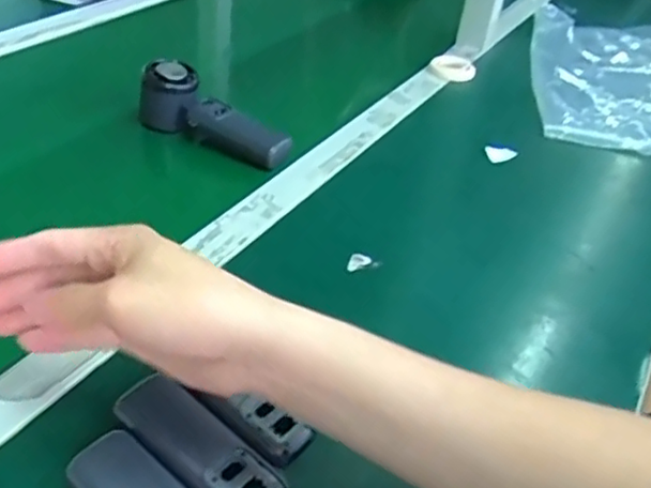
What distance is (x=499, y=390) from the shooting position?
34.0 centimetres

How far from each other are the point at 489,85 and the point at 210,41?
1.659 feet

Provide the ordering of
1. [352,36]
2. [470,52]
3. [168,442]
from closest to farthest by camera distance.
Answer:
1. [168,442]
2. [470,52]
3. [352,36]

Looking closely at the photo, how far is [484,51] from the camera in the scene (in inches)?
36.83

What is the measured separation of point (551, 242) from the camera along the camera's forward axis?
0.62 m

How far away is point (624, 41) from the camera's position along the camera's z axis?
3.366 ft

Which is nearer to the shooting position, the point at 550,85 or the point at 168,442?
the point at 168,442

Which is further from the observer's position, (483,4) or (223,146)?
(483,4)

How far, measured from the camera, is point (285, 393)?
33.6cm

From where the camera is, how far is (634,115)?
855mm

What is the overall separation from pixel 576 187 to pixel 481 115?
15.2 centimetres

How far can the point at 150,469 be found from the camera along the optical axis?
36.7 centimetres

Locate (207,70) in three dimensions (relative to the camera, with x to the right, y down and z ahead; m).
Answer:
(-0.200, -0.294, 1.177)

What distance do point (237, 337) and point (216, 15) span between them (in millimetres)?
918

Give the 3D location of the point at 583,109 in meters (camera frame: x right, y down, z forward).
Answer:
(0.295, -0.154, 0.825)

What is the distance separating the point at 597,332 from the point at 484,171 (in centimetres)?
21.2

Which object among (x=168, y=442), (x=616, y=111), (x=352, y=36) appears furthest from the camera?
(x=352, y=36)

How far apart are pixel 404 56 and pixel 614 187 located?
113.4 cm

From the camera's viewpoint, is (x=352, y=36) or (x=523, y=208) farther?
(x=352, y=36)

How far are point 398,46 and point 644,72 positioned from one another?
0.94m

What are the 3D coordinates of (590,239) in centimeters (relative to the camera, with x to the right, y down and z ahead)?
(22.7, -0.4, 61.7)

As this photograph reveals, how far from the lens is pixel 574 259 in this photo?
1.949 feet

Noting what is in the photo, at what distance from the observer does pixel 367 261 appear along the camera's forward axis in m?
0.56
